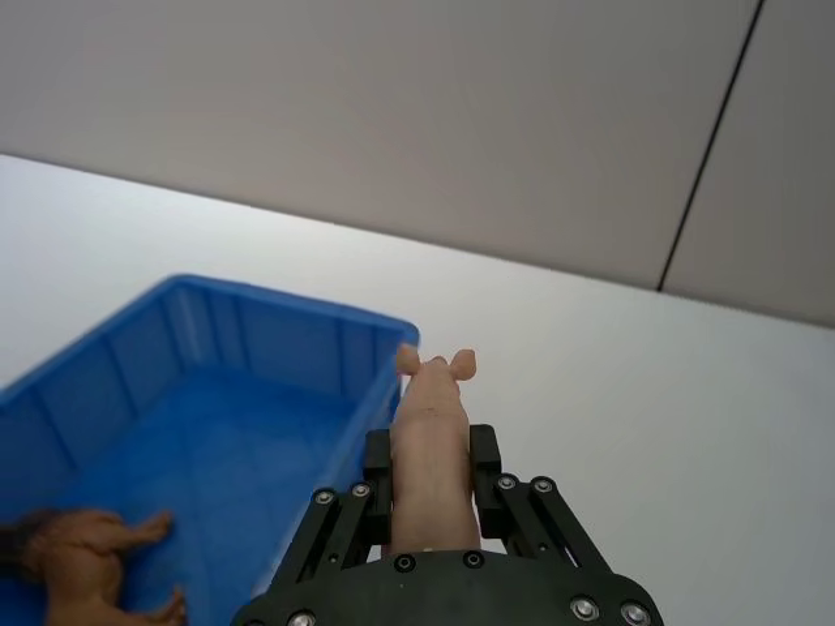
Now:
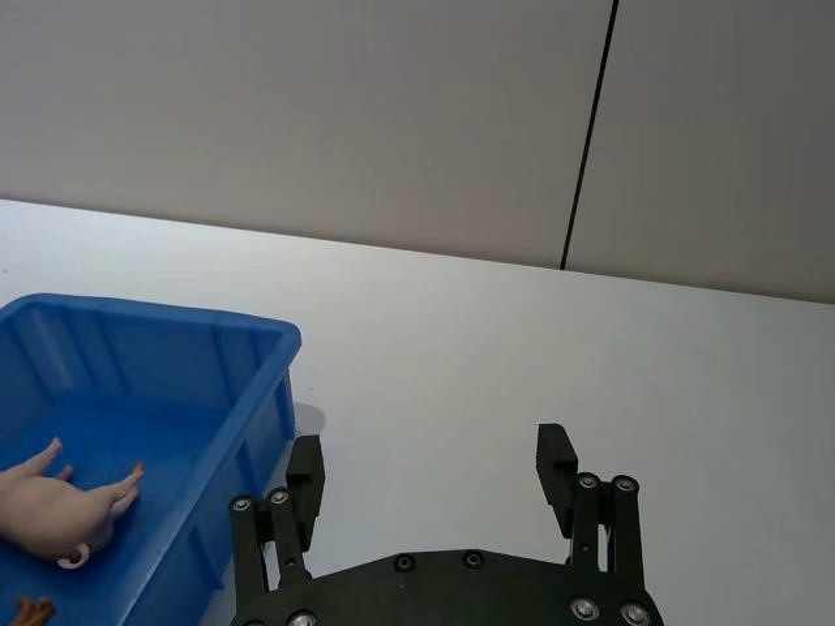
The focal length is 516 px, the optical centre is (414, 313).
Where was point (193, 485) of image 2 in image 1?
[333, 464]
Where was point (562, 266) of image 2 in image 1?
[660, 287]
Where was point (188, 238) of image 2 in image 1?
[296, 230]
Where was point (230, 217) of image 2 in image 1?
[335, 213]
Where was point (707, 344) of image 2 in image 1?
[816, 383]
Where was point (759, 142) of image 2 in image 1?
out of view
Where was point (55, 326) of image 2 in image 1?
[196, 305]
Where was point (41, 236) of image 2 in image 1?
[167, 219]
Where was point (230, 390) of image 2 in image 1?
[343, 379]
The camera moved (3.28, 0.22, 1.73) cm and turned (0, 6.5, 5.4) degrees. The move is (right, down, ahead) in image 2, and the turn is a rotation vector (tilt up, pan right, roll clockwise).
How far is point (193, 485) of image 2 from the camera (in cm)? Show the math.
In image 1: (333, 464)
Lens distortion: small
Without the rotation = (333, 464) rotated by (0, -6.5, -5.4) degrees = (287, 477)
Shift in x = 287 − 193 = 94 px
Pixels from centre = 287 − 414 = -127 px
Depth = (focal length × move right − pixels from centre × move ahead) ÷ shift = (516 × 3.28 − (-127) × 1.73) ÷ 94 = (1692.48 − (-219.71)) ÷ 94 = 1912.19 ÷ 94 = 20.3 cm
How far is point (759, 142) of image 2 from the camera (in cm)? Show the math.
In image 1: out of view, so can't triangulate
Estimated depth ≈ 40.5 cm
